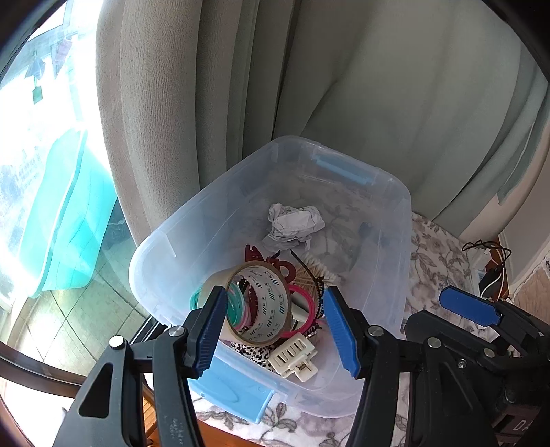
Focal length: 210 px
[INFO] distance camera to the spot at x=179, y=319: 4.7 in
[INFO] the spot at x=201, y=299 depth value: 7.7 in
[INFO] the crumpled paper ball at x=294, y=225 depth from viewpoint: 12.5 in
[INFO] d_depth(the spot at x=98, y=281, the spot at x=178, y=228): 21.8 in
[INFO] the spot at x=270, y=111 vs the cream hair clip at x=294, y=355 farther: the spot at x=270, y=111
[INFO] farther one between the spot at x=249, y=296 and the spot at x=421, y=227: the spot at x=421, y=227
